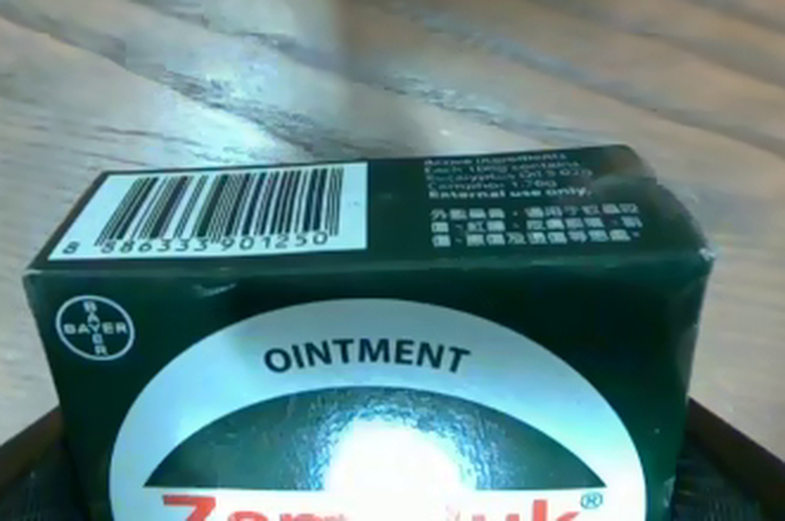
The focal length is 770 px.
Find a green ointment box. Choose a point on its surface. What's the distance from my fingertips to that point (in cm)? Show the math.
Where the fingertips would meet: pixel (351, 429), depth: about 9.5 cm
Green ointment box: pixel (366, 370), depth: about 7.0 cm
Ahead = object depth - fingertip depth = 7.0 - 9.5 = -2.5 cm
Right of the fingertips: about 0.2 cm
Down from the fingertips: about -1.4 cm
Distance = sqrt(ahead^2 + right^2 + down^2) = sqrt((-2.5)^2 + 0.2^2 + (-1.4)^2) = 2.9 cm
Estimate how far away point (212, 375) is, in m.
0.071
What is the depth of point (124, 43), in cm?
16.9
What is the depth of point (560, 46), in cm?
16.4
